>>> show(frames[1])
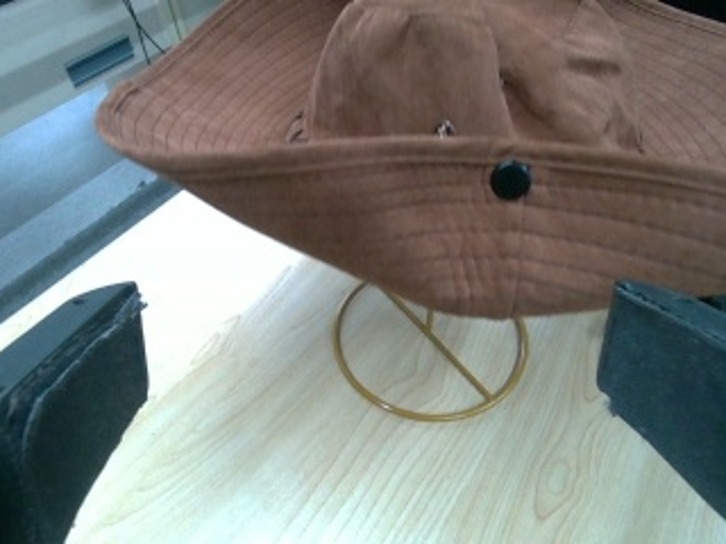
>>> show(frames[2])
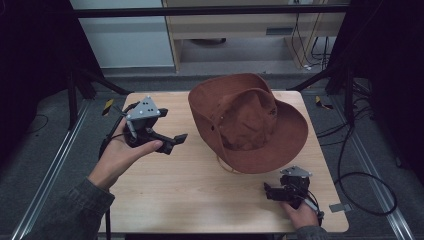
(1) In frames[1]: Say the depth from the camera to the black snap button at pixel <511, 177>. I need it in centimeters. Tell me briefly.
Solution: Around 16.1 cm.
